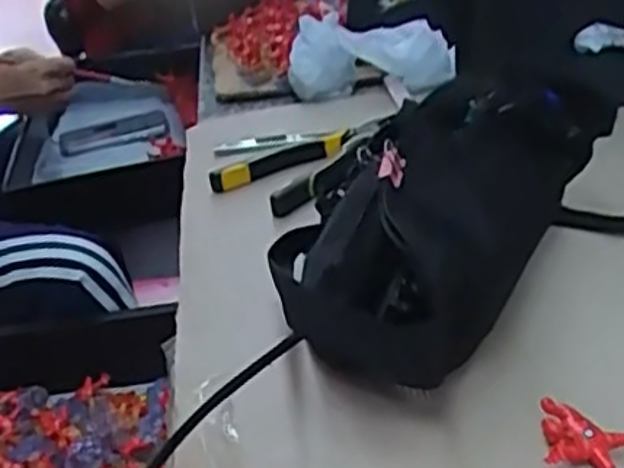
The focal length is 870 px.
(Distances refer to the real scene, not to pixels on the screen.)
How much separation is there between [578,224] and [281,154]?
26.3 centimetres

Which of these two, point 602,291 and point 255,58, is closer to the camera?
point 602,291

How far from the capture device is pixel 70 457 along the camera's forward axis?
0.756m

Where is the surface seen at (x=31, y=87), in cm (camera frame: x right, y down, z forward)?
(-32.3, -16.8, 99.0)

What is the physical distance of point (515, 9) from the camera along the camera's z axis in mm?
778

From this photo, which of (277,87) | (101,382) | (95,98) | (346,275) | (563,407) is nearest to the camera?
(563,407)

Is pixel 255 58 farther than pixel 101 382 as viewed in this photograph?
Yes

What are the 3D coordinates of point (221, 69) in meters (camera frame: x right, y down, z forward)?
(-0.107, -0.195, 1.026)

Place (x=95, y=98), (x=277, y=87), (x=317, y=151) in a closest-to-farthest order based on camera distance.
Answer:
(x=317, y=151), (x=277, y=87), (x=95, y=98)

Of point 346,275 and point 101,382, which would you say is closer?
point 346,275

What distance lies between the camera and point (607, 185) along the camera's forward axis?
2.039 feet

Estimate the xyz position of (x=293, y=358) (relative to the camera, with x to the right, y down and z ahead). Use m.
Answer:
(-0.010, 0.068, 0.473)

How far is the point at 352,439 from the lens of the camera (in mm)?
436

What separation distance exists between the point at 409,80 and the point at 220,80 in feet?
0.785

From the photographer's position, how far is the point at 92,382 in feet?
2.840

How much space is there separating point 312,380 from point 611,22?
0.560 m

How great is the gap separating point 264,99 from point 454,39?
0.686 feet

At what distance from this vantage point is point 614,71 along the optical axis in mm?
883

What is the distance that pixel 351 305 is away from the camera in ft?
1.539

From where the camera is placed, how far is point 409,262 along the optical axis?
449mm

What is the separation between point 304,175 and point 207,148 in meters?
0.124

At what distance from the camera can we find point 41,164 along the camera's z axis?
46.56 inches

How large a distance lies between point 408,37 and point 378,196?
0.464m
